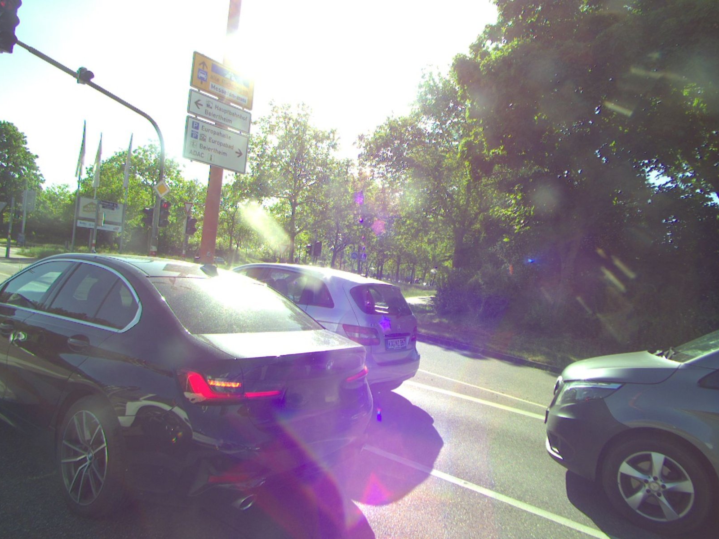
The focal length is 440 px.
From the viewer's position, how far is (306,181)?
1315 inches

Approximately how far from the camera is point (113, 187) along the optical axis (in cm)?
5807

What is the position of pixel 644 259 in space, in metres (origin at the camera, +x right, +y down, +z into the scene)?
(9.81, -0.32, 15.15)

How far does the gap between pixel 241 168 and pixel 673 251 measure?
579 inches

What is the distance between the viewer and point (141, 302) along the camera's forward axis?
9.02 ft

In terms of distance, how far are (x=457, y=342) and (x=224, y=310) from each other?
10.7 metres

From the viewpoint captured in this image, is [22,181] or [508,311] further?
[22,181]

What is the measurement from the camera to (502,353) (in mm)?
11709

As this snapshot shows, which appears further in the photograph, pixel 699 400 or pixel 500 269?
pixel 500 269

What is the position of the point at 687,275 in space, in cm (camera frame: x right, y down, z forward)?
(1128, 20, 1509)

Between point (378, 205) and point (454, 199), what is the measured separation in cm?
557

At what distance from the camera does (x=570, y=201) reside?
11.7m

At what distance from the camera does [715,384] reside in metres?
3.10

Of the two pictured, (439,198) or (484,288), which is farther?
(439,198)

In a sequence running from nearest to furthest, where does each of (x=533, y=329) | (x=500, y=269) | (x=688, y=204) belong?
1. (x=688, y=204)
2. (x=533, y=329)
3. (x=500, y=269)

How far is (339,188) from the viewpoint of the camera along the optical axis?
32910mm

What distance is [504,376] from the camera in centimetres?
895

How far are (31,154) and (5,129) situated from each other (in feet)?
13.5

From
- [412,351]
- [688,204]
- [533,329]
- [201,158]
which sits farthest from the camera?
[533,329]

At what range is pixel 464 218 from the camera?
27.7m

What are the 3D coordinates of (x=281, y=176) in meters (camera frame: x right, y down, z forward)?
(-5.87, -6.74, 33.89)

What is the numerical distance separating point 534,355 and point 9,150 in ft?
215

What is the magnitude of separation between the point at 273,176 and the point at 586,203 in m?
27.1
